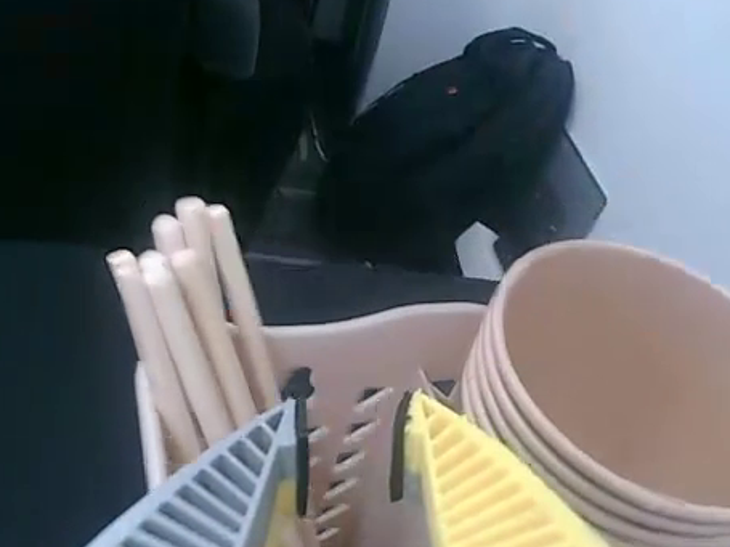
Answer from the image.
The depth of the spot at pixel (377, 178) is 123.0 centimeters.
The estimated distance from the spot at pixel (425, 16) to the spot at pixel (708, 24) is 67.1 centimeters.
Taking the spot at pixel (135, 445) as the reference, the spot at pixel (722, 270) is farther away by 49.2 centimeters.
Of the two, the spot at pixel (708, 24) and the spot at pixel (92, 507), the farther is the spot at pixel (708, 24).
The 3D distance between the spot at pixel (135, 445) and the spot at pixel (502, 72) comes to 93.9 centimeters.
The distance from the camera to the spot at pixel (425, 16) comes out to 140.4 centimeters.
